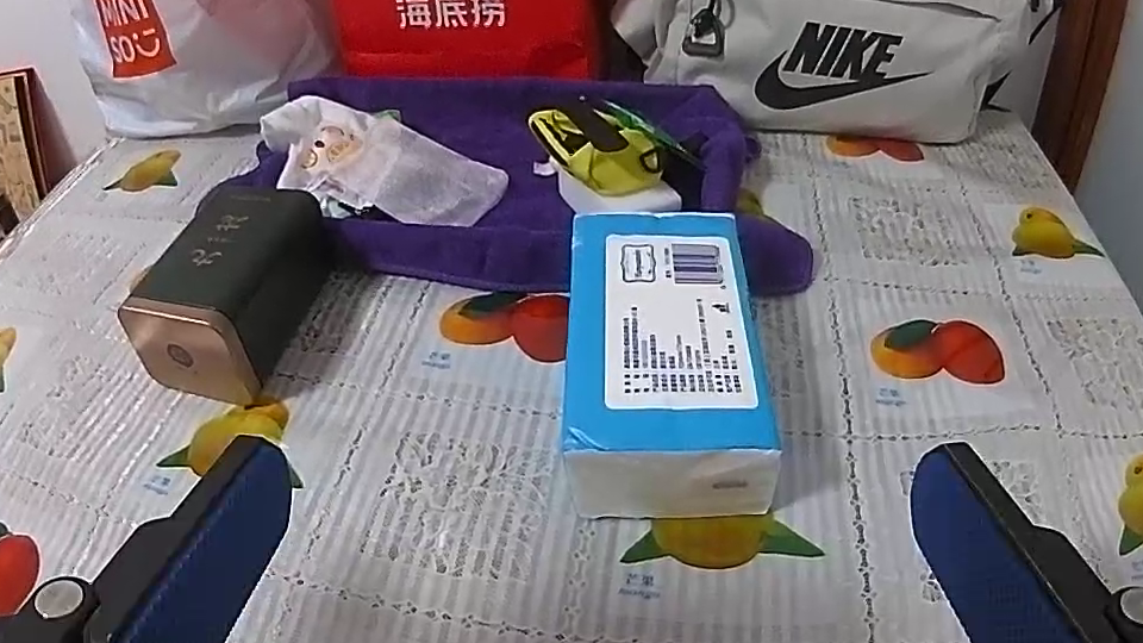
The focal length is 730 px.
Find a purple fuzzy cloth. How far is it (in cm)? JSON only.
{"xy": [517, 248], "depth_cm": 42.4}
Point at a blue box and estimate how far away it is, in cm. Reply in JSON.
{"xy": [669, 425], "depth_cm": 28.6}
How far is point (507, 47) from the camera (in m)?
0.591
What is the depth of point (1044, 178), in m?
0.544
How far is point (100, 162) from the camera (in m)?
0.584
